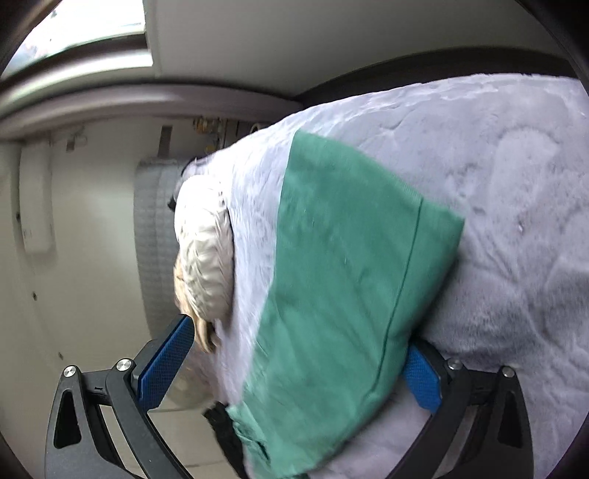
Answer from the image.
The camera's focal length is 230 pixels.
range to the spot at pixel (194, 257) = 37.6 cm.
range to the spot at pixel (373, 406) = 9.5 cm.
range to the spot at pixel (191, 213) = 41.1 cm.
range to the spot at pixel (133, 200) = 127.6 cm.
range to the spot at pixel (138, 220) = 131.3 cm.
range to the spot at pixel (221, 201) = 43.1 cm.
